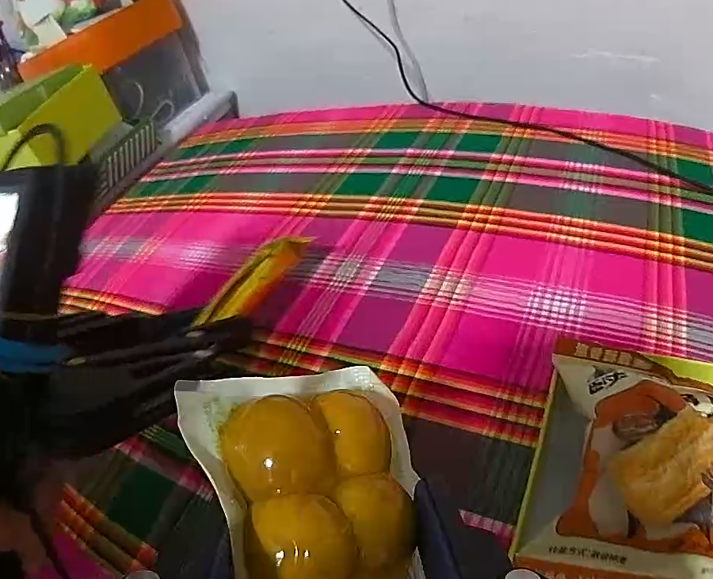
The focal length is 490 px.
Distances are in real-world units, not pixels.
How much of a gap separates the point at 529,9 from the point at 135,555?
65.5 cm

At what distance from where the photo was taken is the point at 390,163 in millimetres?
407

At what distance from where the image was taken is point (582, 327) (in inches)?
9.27

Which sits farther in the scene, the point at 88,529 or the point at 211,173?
the point at 211,173

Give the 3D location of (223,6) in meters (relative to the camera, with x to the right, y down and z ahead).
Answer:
(-0.202, -0.463, 0.670)

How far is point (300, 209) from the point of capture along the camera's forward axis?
1.265 ft

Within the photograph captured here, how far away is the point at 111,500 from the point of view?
0.739 ft

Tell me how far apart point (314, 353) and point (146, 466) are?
0.114 metres

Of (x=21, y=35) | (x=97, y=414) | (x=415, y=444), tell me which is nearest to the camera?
(x=97, y=414)

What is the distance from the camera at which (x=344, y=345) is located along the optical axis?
0.876 feet

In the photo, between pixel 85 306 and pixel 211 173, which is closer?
pixel 85 306

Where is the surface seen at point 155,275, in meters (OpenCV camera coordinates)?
(-0.162, -0.015, 0.374)

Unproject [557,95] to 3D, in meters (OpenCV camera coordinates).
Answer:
(0.260, -0.260, 0.564)

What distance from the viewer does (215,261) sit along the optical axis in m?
0.362

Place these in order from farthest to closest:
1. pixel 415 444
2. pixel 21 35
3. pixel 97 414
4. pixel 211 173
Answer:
pixel 21 35, pixel 211 173, pixel 415 444, pixel 97 414

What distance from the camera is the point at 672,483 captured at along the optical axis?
4.63 inches

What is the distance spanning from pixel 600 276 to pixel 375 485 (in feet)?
0.707

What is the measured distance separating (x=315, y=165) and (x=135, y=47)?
0.428m

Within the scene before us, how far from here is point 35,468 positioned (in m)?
0.138

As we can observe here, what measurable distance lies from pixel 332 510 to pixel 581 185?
31.2 cm

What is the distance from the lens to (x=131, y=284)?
37.6 centimetres

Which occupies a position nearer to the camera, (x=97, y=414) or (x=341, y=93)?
(x=97, y=414)

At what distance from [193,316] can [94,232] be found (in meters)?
0.303
